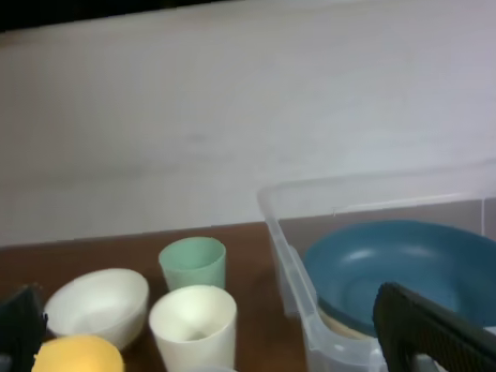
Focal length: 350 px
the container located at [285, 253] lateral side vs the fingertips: right
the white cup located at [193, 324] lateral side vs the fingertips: left
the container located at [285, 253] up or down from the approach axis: down
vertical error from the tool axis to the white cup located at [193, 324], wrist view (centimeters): down: 21.1
